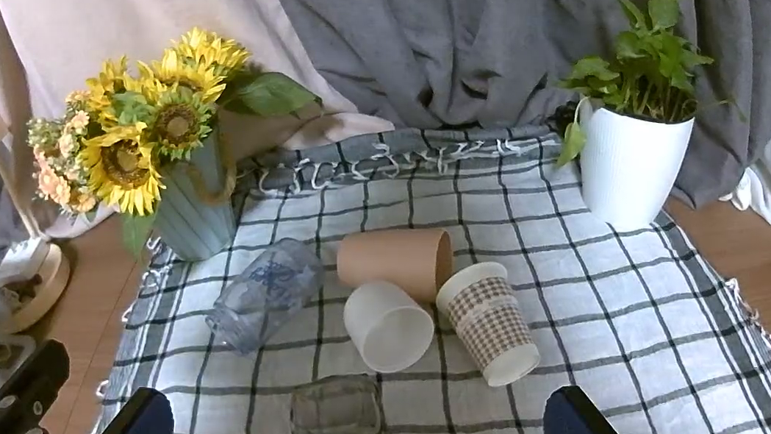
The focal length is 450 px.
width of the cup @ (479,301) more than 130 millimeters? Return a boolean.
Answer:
False
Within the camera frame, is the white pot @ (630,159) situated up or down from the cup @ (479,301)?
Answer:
Up
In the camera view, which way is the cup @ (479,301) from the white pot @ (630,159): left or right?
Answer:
Left
